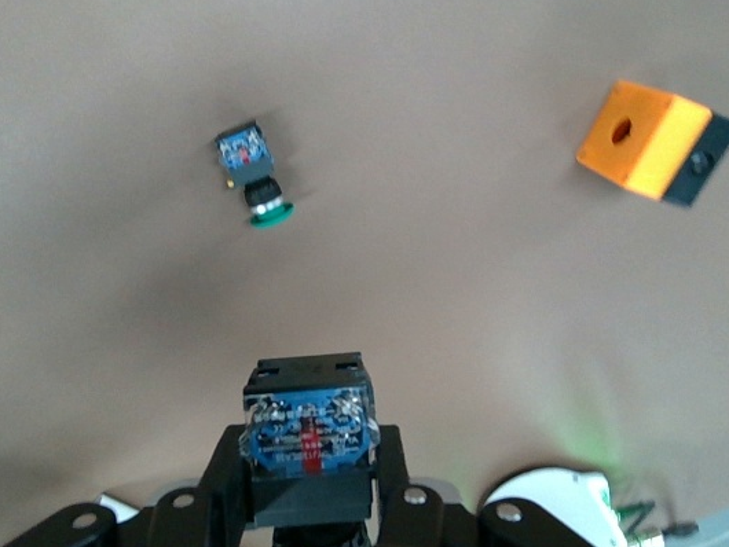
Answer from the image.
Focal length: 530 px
What is the depth value of point x=429, y=128? Give it in inches.
Answer:
17.2
What's the spatial distance between point x=421, y=341 and point x=178, y=24? Give it in inches.
Answer:
14.0
I'd like the distance from the camera to point x=77, y=175. Give it in inches.
Answer:
16.2
Point x=479, y=59 is how far from the camera? Give it in inches.
Answer:
16.4
quick q: point x=516, y=500 under 2 inches from the cam? Write 1 for yes and 0 for no.
Answer:
0
Given 10 inches, is point x=421, y=341 nearer the camera than that? Write 1 for yes and 0 for no.
Answer:
0
Could you estimate how far point x=234, y=297 is from the camera? Give it in inches.
Answer:
19.1
What's the straight distance from point x=516, y=500 over to point x=429, y=128? Give it in inches.
Answer:
14.4
